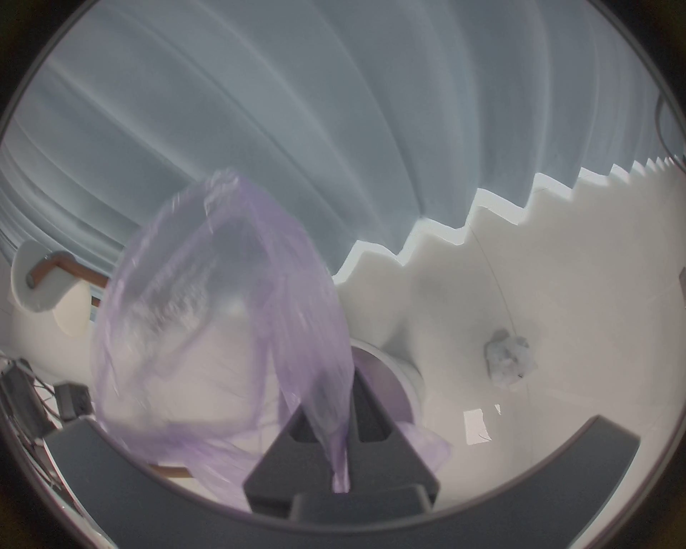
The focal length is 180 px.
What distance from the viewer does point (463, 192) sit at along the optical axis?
0.304 meters

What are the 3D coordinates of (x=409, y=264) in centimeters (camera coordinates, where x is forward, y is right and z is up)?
(47.2, 17.9, 3.2)

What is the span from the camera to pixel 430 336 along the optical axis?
383 mm

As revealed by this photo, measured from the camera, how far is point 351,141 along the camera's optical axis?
0.235 m

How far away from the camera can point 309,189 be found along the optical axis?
0.381m

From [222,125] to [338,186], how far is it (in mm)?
232

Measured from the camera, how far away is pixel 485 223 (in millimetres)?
395

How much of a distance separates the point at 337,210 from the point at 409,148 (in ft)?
0.701

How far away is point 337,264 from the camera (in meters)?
0.541

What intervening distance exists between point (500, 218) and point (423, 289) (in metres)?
0.284

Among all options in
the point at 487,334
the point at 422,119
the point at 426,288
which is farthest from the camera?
the point at 426,288

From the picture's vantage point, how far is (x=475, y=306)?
0.352m

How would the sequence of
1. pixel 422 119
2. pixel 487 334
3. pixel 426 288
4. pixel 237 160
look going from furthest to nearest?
pixel 426 288
pixel 487 334
pixel 237 160
pixel 422 119

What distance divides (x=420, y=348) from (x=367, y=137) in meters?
0.428

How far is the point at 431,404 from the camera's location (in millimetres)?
321

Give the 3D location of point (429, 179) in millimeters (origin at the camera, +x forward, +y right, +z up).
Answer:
(331, 178, 197)

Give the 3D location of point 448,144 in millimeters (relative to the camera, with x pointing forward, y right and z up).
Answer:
(229, 169, 207)

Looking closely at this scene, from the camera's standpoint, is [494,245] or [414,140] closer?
[414,140]

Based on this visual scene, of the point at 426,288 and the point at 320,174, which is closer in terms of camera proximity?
the point at 320,174

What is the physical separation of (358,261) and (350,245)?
0.186 feet

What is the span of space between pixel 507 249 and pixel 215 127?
2.103 feet

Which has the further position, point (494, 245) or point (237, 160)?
point (494, 245)

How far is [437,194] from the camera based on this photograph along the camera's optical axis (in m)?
0.353
